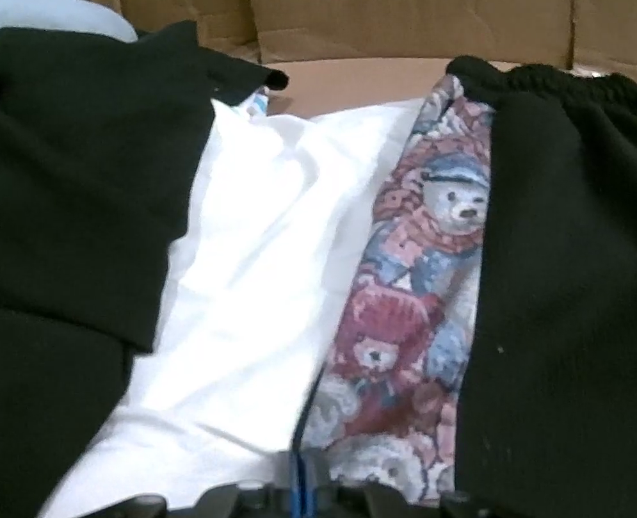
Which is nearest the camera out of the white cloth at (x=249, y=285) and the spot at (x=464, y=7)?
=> the white cloth at (x=249, y=285)
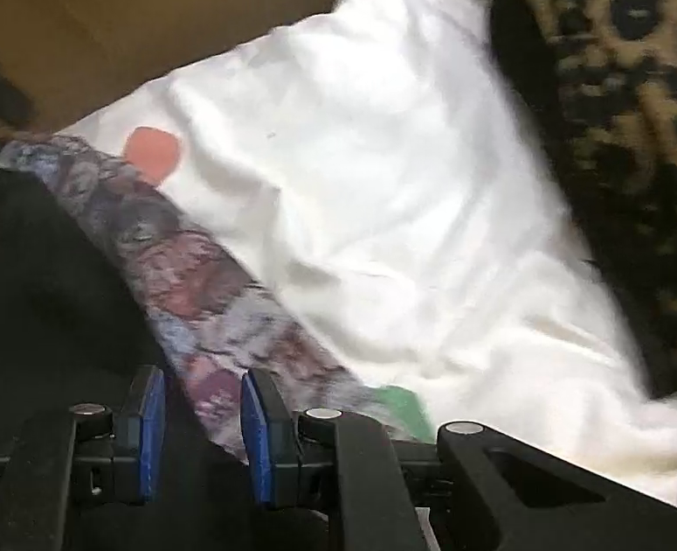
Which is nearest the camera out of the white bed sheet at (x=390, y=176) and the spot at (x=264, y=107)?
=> the white bed sheet at (x=390, y=176)
